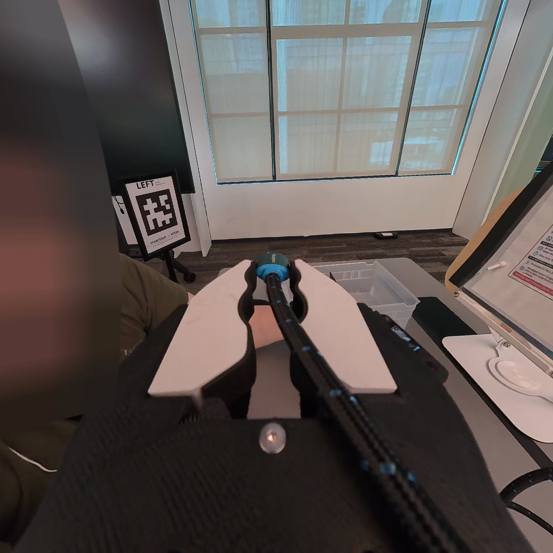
Along the viewing direction, how far away is the grey table at (419,269)? I need it in millimetres. Digits only.
Answer:
851
Quick check: how far is the framed marker sign at (155,214) from pixel (515,11)? I need it in millimetres. Digits only.
Answer:
3808
How far off is the grey table at (419,269) from the white stand at (472,352)? I need it in millimetres. Digits only.
Answer:
403
Give the depth of the framed marker sign at (155,214) relative to the camera. I need it in millimetres. Digits only.
Answer:
909
